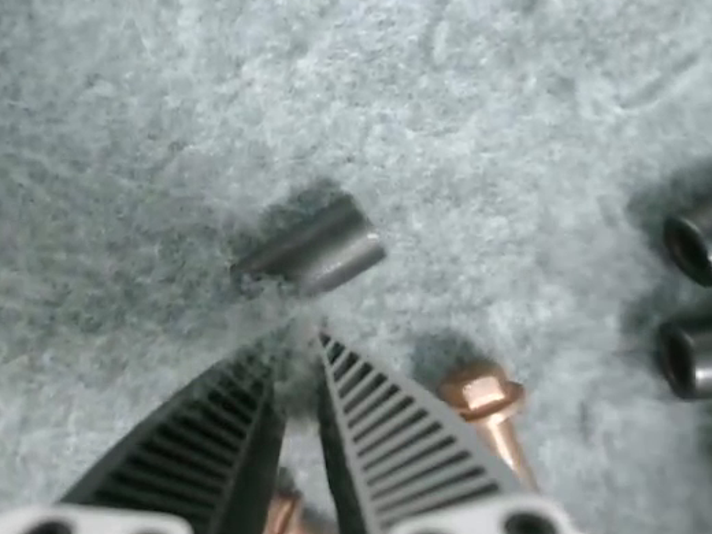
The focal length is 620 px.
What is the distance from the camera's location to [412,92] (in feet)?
0.495

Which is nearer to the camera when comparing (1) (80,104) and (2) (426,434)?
(2) (426,434)

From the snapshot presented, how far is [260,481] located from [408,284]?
6.3 centimetres

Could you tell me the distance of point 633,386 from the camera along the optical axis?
150 millimetres

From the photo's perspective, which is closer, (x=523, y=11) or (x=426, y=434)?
(x=426, y=434)

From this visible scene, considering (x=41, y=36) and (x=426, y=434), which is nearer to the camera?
(x=426, y=434)

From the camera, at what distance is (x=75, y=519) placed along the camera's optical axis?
0.074m

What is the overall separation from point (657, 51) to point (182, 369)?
0.138 meters

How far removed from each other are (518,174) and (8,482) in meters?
0.148

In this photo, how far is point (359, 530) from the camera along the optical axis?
0.086 metres

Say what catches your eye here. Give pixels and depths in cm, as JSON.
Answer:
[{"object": "spare sleeve", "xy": [318, 245], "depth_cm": 13.7}]

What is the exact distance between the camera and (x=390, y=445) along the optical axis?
0.095 metres

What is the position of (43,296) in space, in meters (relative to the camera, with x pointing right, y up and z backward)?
(-0.079, -0.007, -0.153)

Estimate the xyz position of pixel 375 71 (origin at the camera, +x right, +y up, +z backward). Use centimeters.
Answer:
(0.5, 4.8, -15.1)

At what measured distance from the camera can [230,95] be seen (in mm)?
151

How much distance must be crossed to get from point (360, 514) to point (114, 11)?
13.5cm

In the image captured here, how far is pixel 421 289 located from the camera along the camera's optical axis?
0.496 feet

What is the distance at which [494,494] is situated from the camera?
8.4 centimetres
